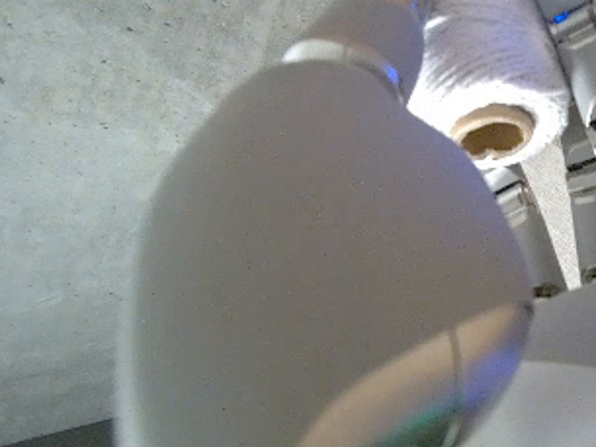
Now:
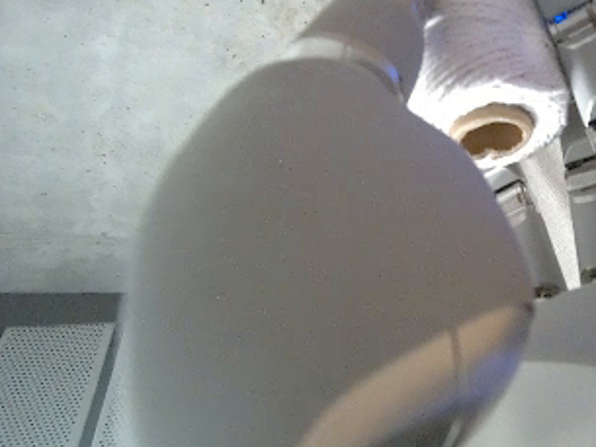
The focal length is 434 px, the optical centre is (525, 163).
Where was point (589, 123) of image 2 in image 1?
on the gripper
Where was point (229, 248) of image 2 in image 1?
on the gripper
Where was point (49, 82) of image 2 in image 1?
out of view
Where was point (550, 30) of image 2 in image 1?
moved
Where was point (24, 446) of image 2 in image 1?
out of view
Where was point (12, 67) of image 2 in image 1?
out of view
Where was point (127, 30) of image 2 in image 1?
out of view
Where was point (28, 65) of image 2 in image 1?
out of view
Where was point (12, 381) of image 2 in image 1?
out of view
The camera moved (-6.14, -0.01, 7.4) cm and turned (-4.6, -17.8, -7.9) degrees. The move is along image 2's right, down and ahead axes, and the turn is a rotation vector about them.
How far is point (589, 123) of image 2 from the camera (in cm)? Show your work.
In image 1: it moves with the camera, so can't triangulate
Depth by eye: about 11.4 cm
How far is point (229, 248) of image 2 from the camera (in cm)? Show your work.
In image 1: it moves with the camera, so can't triangulate
Depth by eye: about 4.9 cm
